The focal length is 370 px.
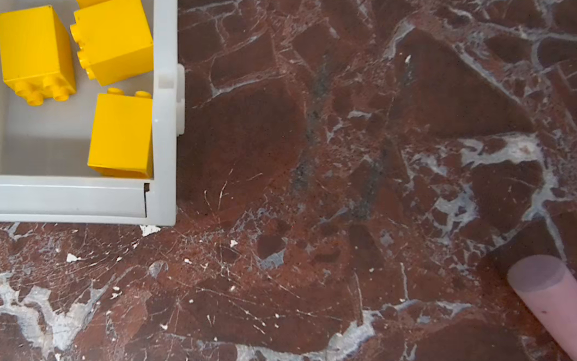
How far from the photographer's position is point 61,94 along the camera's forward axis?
19.3cm

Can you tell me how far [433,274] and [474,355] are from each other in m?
0.047

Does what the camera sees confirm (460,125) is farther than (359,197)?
Yes

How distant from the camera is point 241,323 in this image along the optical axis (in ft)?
0.724

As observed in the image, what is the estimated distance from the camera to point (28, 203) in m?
0.162

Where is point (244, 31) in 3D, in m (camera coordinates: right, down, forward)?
(-0.031, -0.092, 0.244)

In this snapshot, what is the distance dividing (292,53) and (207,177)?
96 mm

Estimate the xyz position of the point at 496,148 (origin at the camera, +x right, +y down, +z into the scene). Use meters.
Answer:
(0.124, -0.019, 0.276)

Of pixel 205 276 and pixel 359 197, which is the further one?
pixel 359 197

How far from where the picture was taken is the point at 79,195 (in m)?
0.167

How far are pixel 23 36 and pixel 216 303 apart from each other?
0.596 ft

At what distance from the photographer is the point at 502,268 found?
266 mm

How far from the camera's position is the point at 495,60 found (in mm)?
284

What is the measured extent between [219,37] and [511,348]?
24.8 cm

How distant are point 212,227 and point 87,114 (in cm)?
10.3

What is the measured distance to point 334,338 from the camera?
23.4 cm

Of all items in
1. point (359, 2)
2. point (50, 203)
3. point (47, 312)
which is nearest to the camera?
point (50, 203)

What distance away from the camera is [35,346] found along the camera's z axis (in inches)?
7.36

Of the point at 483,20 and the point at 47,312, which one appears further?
the point at 483,20

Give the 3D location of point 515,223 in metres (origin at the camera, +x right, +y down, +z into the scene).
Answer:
(0.131, 0.024, 0.272)

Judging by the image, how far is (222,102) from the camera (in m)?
0.234

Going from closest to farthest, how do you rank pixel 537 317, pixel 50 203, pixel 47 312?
pixel 50 203, pixel 47 312, pixel 537 317

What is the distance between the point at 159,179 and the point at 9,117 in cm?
11.9
